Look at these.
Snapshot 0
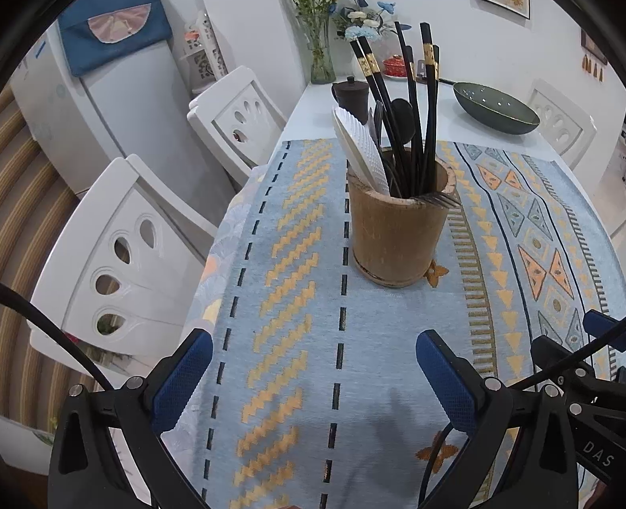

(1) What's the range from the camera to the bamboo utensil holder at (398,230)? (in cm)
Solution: The depth is 18.7 cm.
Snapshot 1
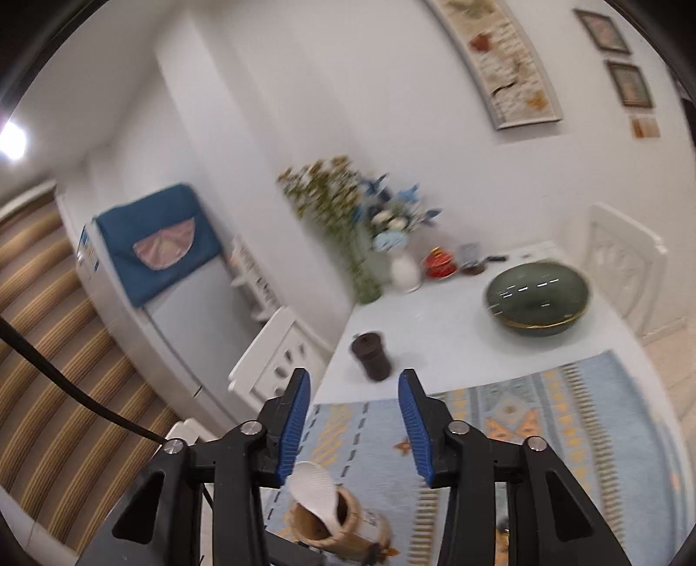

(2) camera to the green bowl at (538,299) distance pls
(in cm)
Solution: Approximately 53.6 cm.
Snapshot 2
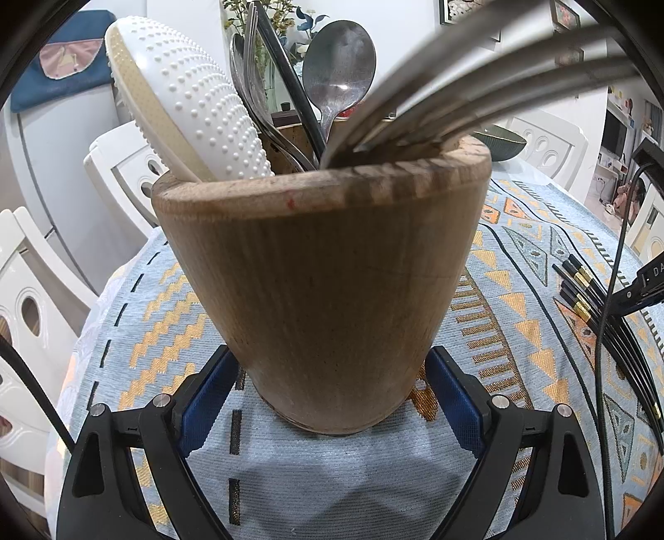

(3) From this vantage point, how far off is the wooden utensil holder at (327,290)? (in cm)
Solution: I'd estimate 4.4 cm.
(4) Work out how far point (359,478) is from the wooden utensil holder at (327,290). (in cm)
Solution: My estimate is 10.7 cm.
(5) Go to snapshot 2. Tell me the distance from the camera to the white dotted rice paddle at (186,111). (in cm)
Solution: 3.8 cm or so.
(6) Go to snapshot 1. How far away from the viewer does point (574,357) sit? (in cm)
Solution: Somewhere near 38.3 cm.
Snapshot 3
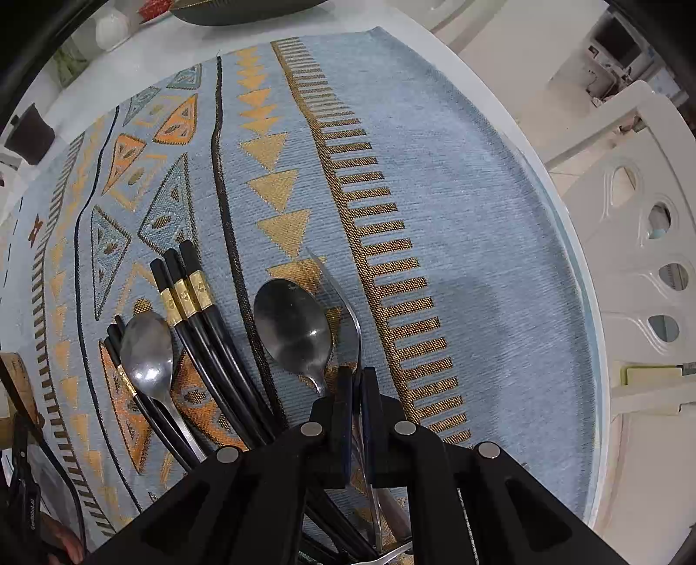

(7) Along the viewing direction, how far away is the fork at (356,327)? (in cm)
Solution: It's 12.5 cm away.
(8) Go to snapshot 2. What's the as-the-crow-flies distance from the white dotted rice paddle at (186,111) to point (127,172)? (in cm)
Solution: ~42.7 cm
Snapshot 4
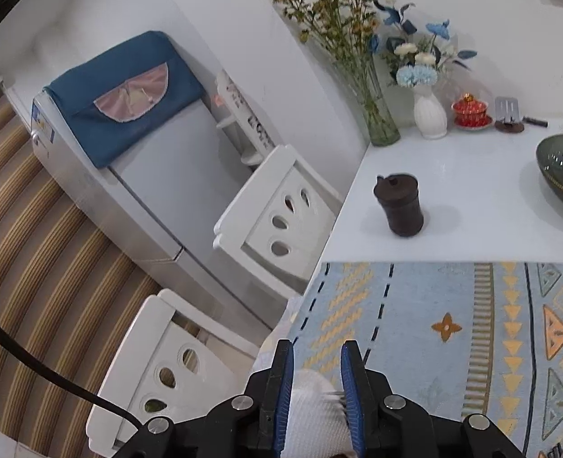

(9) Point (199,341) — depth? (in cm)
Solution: Its depth is about 54.1 cm.
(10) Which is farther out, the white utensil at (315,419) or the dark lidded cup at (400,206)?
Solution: The farther one is the dark lidded cup.
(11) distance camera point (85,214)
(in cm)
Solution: Point (85,214) sits about 117.3 cm away.
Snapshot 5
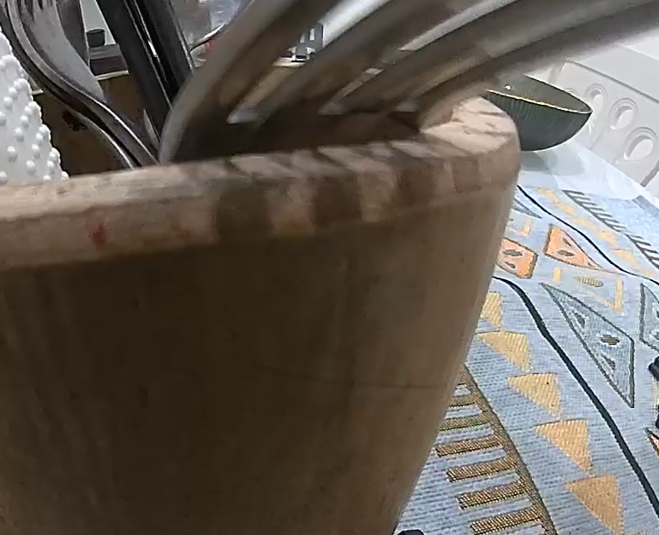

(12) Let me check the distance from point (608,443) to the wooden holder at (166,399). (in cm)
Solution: I'd say 20.4 cm.
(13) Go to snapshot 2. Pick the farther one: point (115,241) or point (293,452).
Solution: Point (115,241) is the farther one.
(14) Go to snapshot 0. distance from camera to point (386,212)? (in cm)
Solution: Somewhere near 17.8 cm.
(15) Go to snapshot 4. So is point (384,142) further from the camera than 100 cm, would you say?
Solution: no
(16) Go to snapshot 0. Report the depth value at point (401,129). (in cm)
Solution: Around 19.6 cm.
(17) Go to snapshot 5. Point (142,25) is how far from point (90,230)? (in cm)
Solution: I get 7.4 cm.
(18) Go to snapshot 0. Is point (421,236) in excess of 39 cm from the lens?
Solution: no
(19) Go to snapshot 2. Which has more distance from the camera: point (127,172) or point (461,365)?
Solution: I'd go with point (127,172).
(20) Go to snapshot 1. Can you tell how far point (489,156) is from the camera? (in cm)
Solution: Point (489,156) sits about 69.0 cm away.
